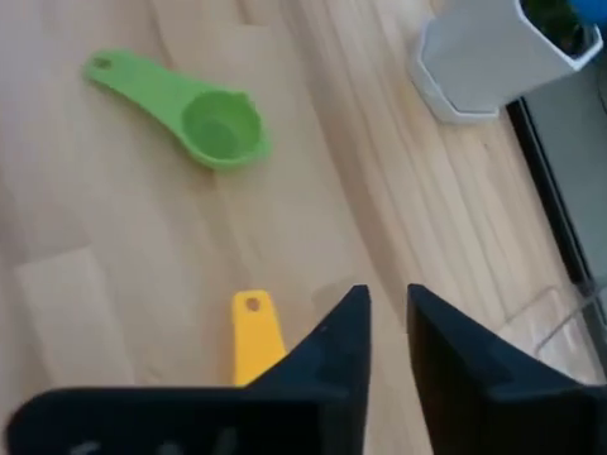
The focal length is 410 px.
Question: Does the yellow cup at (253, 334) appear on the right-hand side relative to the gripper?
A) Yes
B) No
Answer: B

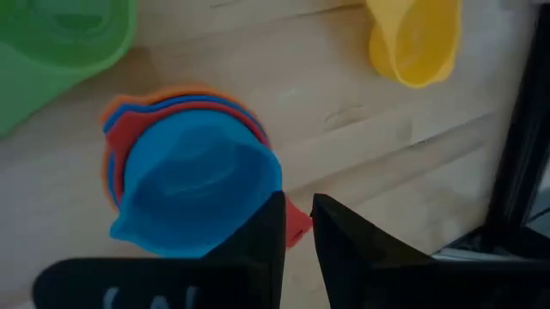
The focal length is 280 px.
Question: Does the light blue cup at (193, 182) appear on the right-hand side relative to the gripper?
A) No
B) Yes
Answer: A

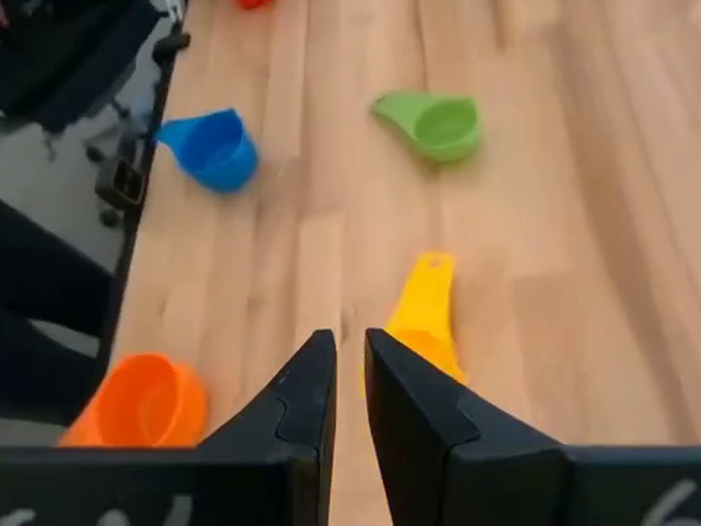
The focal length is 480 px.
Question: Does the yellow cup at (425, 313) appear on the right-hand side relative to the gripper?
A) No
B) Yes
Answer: B

